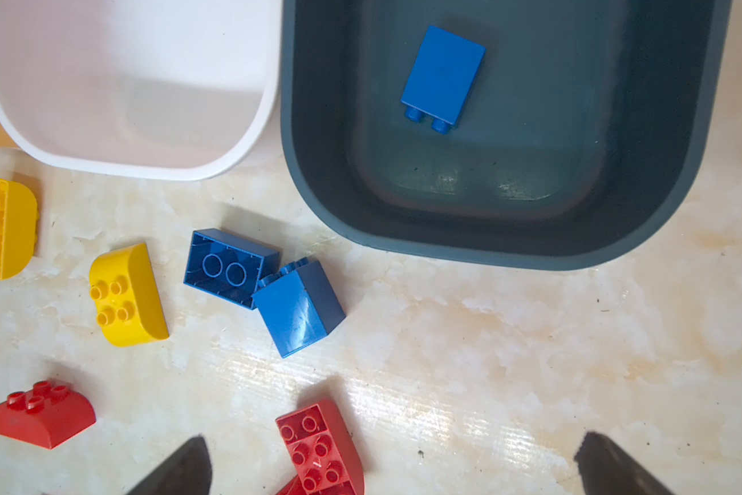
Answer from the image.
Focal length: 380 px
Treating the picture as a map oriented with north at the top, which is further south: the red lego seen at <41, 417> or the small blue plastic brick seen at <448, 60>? the red lego
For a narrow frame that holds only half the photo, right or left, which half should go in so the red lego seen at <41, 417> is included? left
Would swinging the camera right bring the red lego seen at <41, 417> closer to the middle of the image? no
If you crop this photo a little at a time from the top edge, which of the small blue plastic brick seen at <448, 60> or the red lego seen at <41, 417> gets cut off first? the small blue plastic brick
